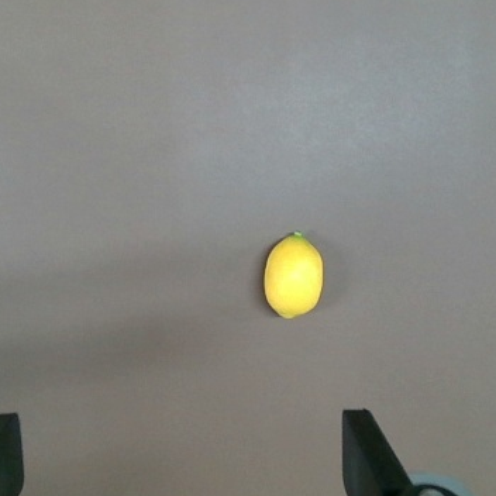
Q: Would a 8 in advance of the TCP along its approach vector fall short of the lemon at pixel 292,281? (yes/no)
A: yes
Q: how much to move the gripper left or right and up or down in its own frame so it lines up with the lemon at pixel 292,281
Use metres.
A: 0.090 m right, 0.049 m down
